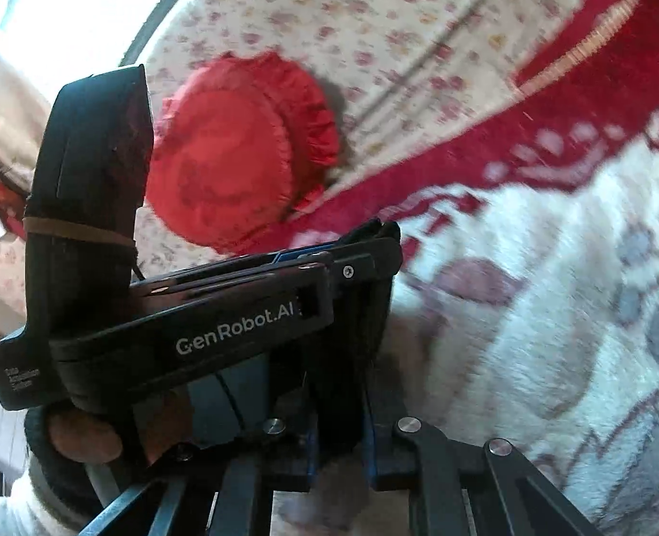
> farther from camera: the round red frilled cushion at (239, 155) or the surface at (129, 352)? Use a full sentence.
Checking the round red frilled cushion at (239, 155) against the surface at (129, 352), the farther from the camera turns out to be the round red frilled cushion at (239, 155).
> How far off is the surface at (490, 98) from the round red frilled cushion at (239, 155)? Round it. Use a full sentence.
From the round red frilled cushion at (239, 155) to the surface at (490, 98) it is 38 centimeters.
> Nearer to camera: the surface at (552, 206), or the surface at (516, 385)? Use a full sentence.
Of the surface at (552, 206) and the surface at (516, 385), the shallower in depth is the surface at (516, 385).
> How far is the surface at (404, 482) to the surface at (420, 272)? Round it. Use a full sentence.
As the crow flies, the surface at (404, 482) to the surface at (420, 272) is 14 centimeters.
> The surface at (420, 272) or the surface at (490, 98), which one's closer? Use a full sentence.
Looking at the surface at (490, 98) and the surface at (420, 272), the camera sits closer to the surface at (420, 272).
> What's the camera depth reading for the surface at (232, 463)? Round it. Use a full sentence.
Measured from the camera, the surface at (232, 463) is 6 centimeters away.
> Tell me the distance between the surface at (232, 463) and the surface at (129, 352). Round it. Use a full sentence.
Between the surface at (232, 463) and the surface at (129, 352), the distance is 4 centimeters.
